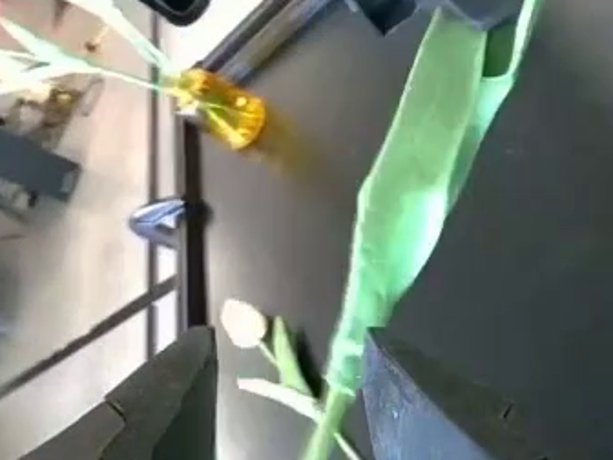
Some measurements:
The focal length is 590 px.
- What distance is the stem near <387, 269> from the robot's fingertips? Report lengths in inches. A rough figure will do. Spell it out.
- One inch.
